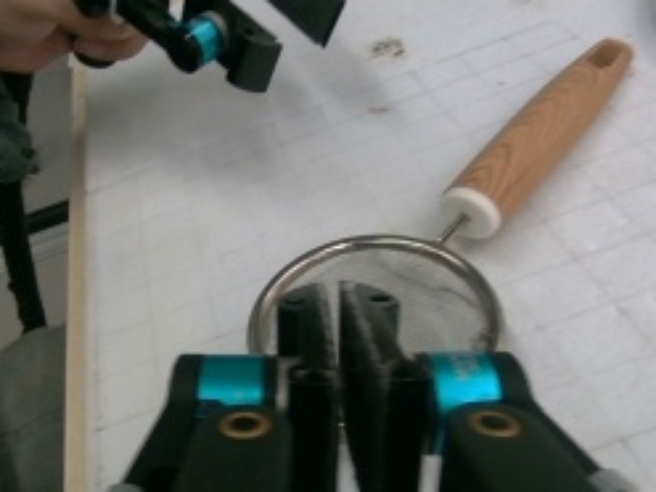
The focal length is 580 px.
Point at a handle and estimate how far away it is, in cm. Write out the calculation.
Position in the image: (519, 157)
Endpoints: (512, 119), (555, 162)
Apparent span = sqrt((555 - 512)**2 + (162 - 119)**2) = 61 px
Physical span ~ 2.1 cm
Distance from the camera = focal length * physical span / apparent span = 580 * 2.1 / 61 = 20.0 cm
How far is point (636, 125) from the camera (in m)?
0.213
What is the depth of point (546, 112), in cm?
19.7
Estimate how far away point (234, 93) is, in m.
0.309
